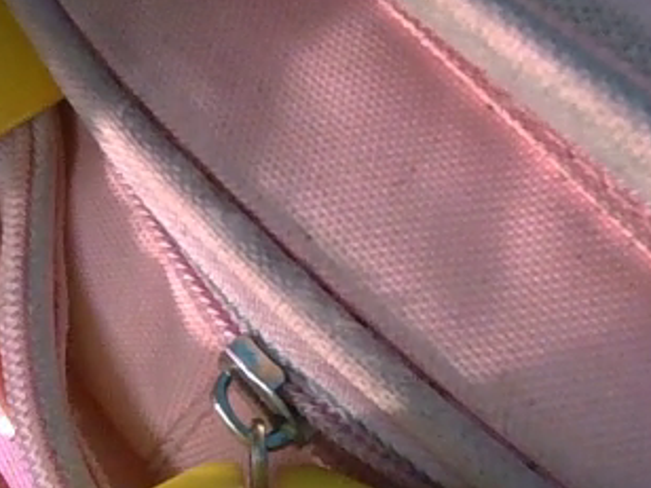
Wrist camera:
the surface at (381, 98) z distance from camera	8.2 centimeters.
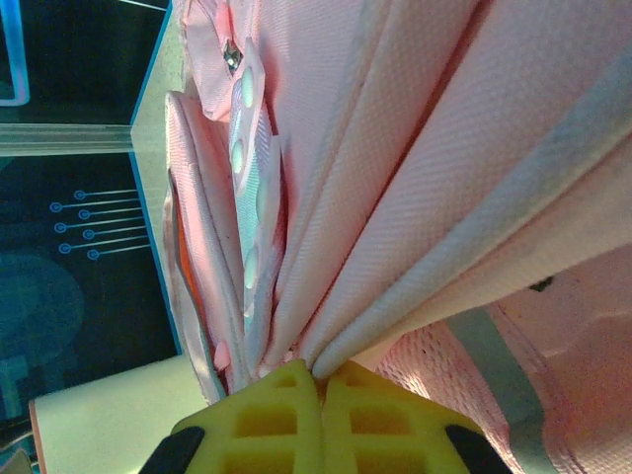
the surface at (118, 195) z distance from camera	71.6 centimeters.
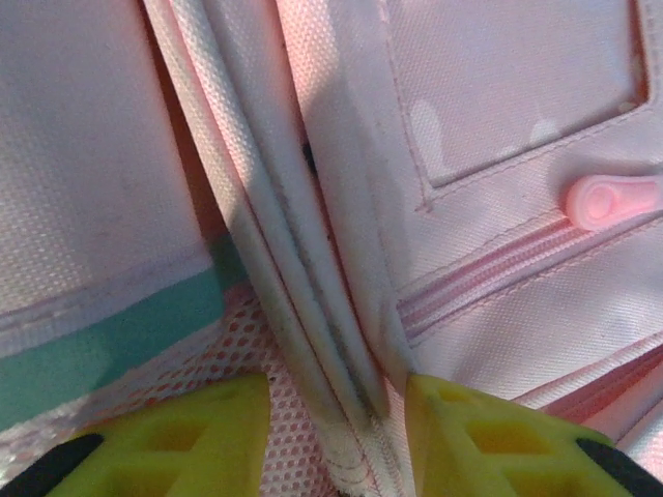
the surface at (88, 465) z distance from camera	5.7 centimeters.
